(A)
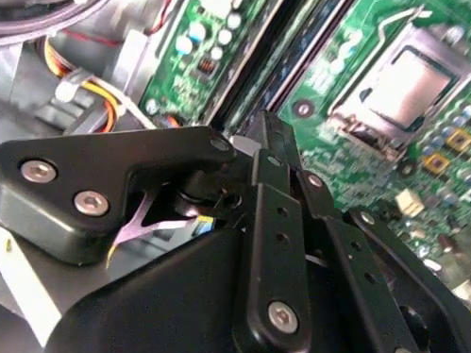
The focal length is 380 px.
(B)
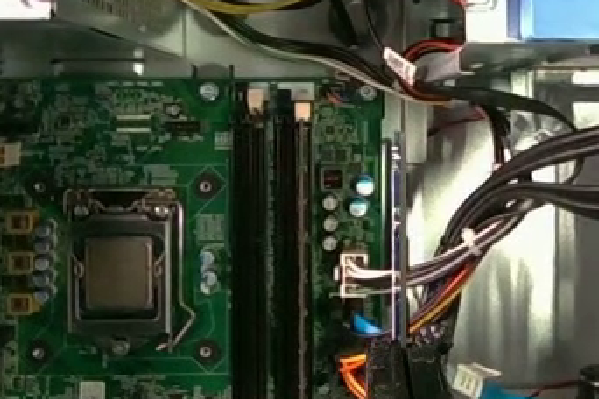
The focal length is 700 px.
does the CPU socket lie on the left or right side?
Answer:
left
